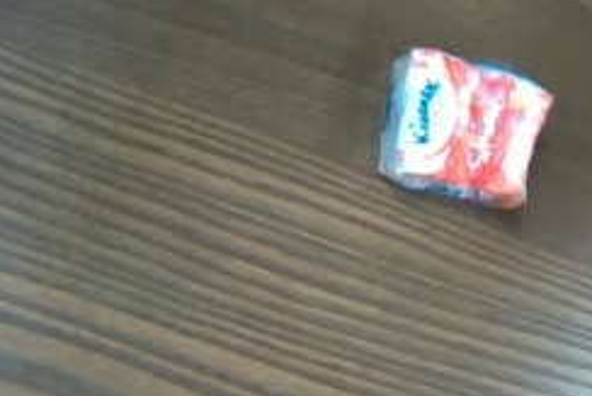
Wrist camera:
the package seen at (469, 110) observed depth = 33.4 cm.
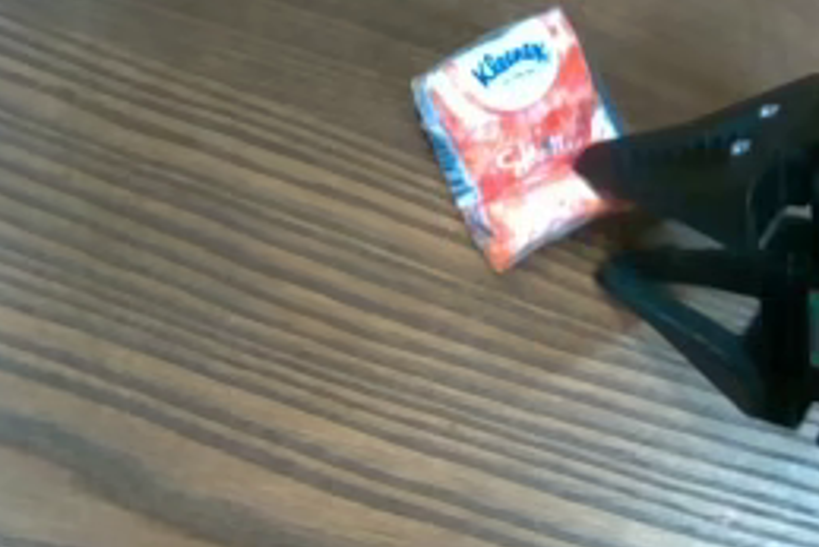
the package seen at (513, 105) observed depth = 32.8 cm.
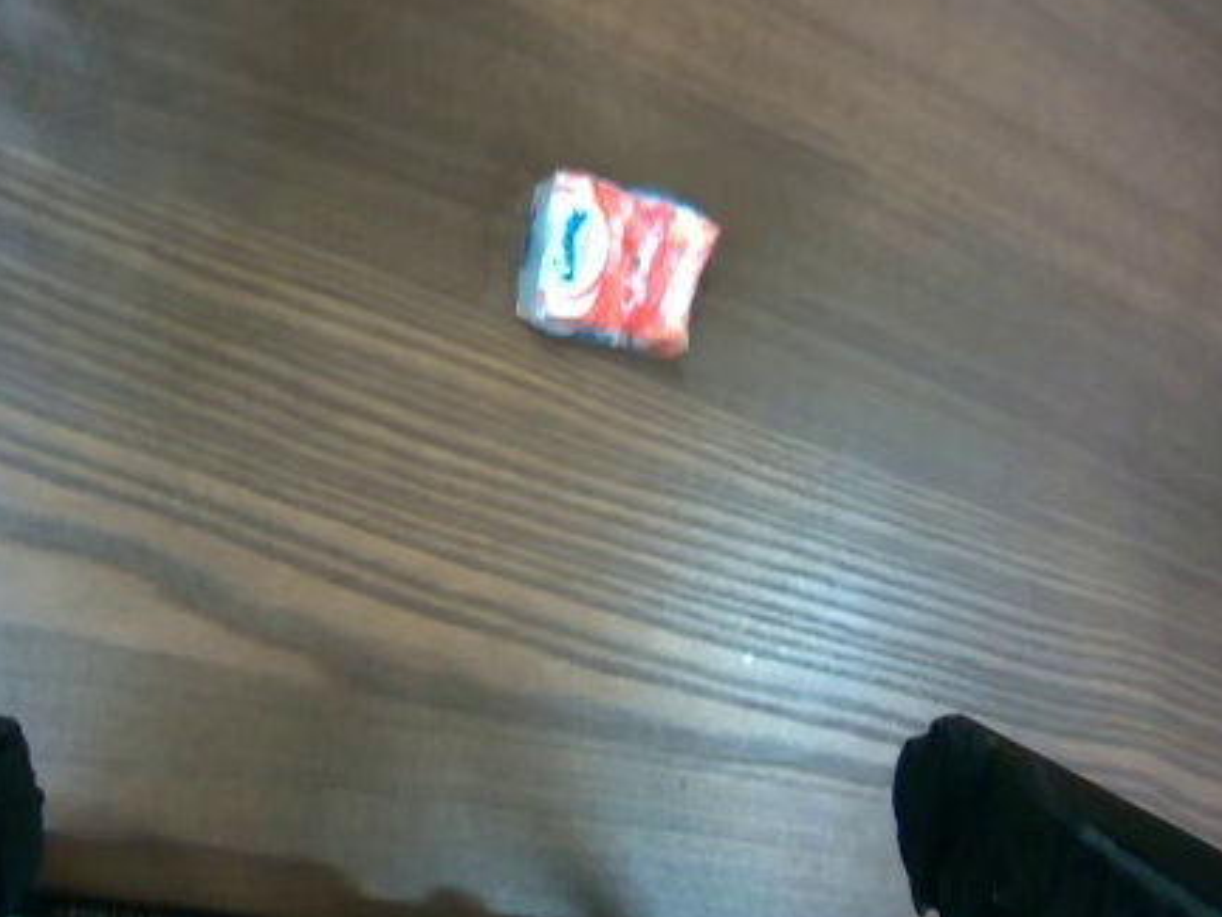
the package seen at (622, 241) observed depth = 33.5 cm.
